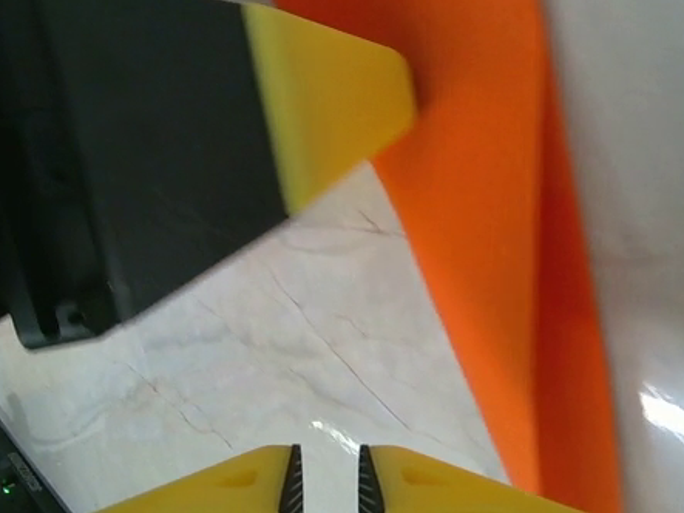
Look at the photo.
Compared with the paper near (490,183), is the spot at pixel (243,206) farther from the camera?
No

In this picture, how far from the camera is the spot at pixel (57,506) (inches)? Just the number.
15.4

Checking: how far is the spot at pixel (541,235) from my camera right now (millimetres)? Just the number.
118

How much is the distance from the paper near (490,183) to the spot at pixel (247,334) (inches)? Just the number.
4.0

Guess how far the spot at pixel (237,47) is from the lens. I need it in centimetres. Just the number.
9.5

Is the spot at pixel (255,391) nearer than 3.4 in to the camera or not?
No

